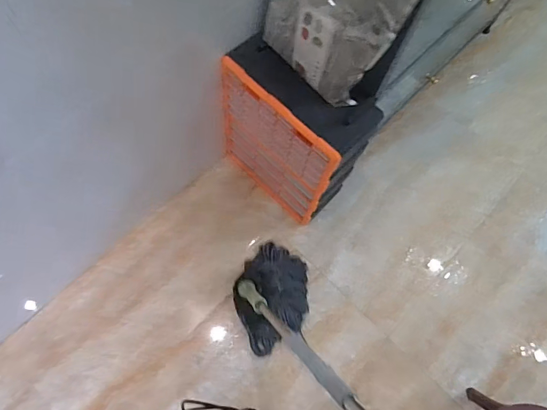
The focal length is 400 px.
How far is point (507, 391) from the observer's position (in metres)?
1.199

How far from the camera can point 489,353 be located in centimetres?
124.2

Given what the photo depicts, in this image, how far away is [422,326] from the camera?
1276 mm

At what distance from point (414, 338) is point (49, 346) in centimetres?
109.4

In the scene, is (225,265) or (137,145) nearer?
(137,145)

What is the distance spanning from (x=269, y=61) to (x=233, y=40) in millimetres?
180

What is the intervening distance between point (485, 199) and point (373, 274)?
524mm

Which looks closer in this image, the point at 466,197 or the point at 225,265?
the point at 225,265

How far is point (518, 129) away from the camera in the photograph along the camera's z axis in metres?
1.621

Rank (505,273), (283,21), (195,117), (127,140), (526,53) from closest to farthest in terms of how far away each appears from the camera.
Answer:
(283,21) → (127,140) → (195,117) → (505,273) → (526,53)

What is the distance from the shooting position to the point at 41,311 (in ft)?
3.805

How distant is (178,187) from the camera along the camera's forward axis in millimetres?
1335

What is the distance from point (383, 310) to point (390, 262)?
0.521 feet

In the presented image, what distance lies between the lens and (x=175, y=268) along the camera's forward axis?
4.034 feet

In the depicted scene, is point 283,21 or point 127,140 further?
point 127,140

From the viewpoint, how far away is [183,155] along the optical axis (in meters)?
1.265

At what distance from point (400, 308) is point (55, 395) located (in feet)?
3.452

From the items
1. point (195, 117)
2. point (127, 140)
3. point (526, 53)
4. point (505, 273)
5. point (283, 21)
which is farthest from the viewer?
point (526, 53)

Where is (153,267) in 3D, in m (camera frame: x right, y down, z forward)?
(-0.373, 0.194, 1.237)

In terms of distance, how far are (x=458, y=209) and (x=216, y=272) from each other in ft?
2.859

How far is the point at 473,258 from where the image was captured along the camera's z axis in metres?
1.360

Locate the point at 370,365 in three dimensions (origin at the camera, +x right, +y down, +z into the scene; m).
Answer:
(0.281, 0.466, 1.161)

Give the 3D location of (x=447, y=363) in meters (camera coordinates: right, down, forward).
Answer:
(0.535, 0.487, 1.227)
